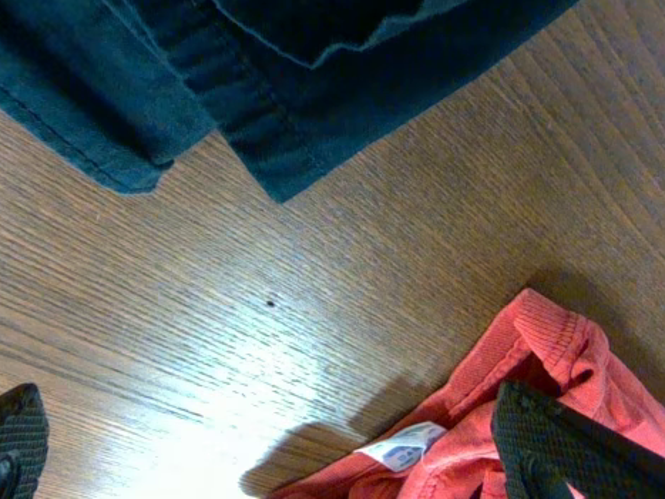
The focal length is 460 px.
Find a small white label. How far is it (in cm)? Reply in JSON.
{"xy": [396, 451], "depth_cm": 20.3}
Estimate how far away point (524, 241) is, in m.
0.165
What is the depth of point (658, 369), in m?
0.216
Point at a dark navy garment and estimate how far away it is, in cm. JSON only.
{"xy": [127, 69], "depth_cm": 9.0}
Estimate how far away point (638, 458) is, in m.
0.063
